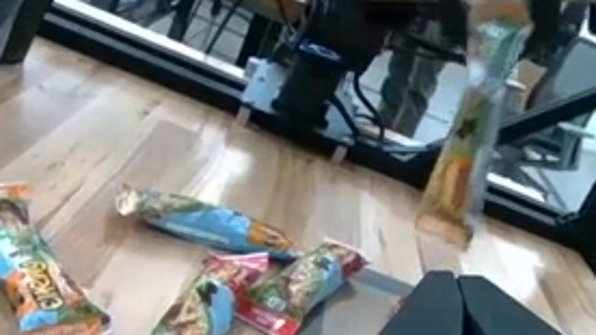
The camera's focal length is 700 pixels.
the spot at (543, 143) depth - 79.9cm
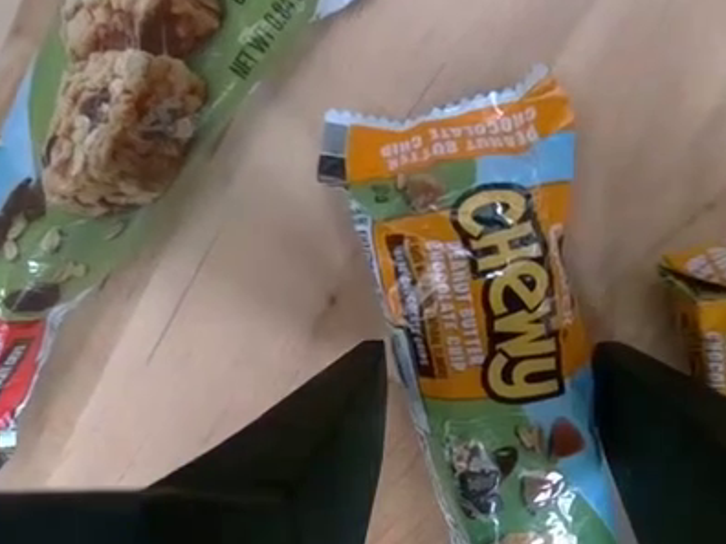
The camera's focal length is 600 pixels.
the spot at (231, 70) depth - 9.2cm
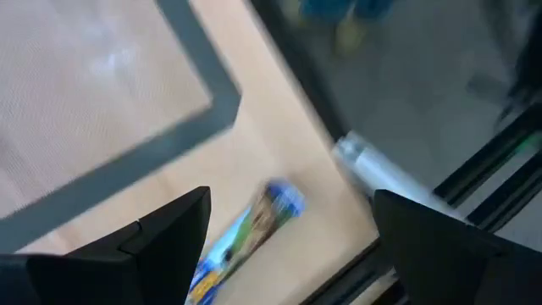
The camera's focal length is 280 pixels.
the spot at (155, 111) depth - 24.1cm
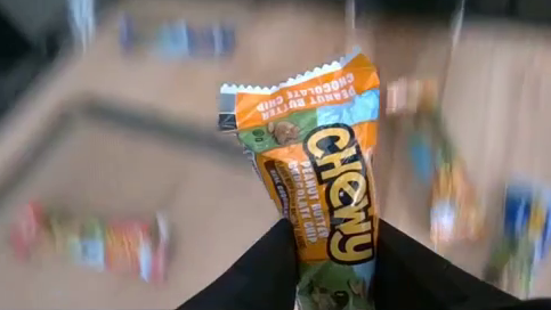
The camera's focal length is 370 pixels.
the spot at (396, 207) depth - 27.4cm
